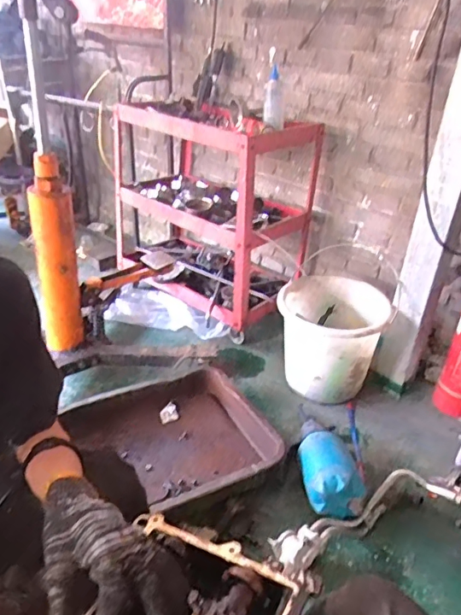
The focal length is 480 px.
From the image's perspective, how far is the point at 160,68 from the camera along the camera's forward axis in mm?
2151

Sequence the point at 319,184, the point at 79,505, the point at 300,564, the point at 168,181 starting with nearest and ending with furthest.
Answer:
the point at 79,505, the point at 300,564, the point at 319,184, the point at 168,181

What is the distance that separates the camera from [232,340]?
180.3 centimetres

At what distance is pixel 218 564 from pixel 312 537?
1.997 feet

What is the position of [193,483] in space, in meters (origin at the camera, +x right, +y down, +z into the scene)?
(-0.095, 0.453, 1.239)

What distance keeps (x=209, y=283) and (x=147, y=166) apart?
91.2 cm

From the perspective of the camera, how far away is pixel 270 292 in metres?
1.97

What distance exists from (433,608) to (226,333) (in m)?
1.05

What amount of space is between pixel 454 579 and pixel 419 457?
1.226ft

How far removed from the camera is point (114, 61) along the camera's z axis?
2.23m

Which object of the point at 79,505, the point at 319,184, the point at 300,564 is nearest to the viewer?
the point at 79,505

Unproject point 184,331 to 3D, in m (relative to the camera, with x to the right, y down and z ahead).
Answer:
(-0.173, 0.092, 1.831)

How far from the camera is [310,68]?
1649 mm

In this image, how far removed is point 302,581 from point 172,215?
1.52m

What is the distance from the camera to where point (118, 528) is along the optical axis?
47.2cm

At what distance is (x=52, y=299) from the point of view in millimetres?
1491

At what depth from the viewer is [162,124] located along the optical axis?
166.1 centimetres

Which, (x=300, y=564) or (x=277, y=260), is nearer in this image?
(x=300, y=564)

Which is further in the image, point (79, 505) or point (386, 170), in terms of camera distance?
point (386, 170)

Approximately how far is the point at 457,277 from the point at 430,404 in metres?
0.43

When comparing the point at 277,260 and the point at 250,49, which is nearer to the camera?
the point at 250,49

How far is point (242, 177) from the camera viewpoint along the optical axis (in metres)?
1.50

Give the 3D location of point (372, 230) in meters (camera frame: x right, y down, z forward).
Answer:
(0.515, -0.280, 1.747)
